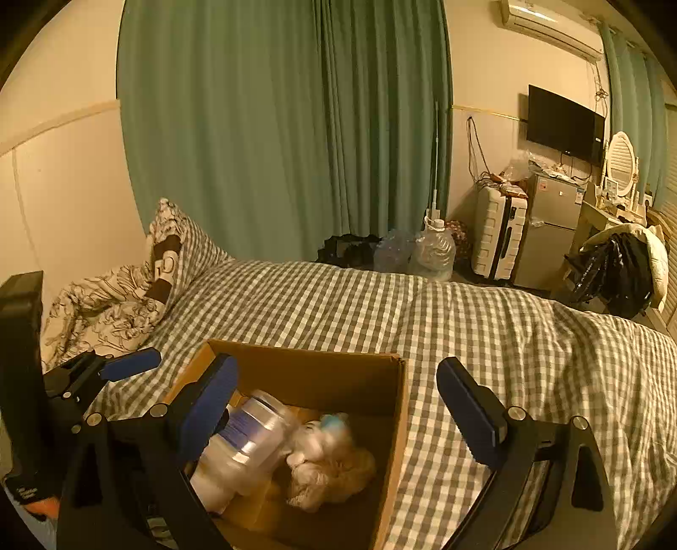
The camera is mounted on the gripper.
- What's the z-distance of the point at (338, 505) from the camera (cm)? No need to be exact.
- 18 centimeters.
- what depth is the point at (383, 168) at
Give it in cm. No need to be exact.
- 183 centimeters.
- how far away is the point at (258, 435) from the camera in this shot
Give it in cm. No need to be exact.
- 21 centimeters.
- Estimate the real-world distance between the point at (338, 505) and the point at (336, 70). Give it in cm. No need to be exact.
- 223 centimeters.
